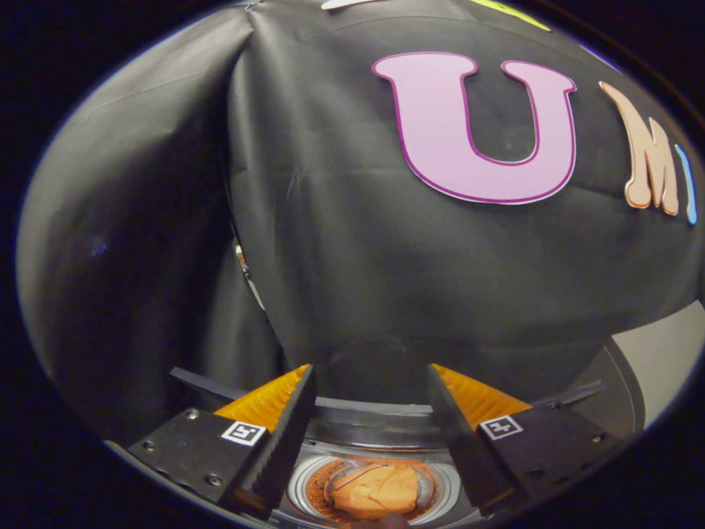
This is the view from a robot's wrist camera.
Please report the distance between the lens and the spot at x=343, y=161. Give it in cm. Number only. 29.4
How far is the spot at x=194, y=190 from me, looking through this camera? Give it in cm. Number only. 27.7
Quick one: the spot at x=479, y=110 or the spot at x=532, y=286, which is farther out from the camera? spot at x=532, y=286
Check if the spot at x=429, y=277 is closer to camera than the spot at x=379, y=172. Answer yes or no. no
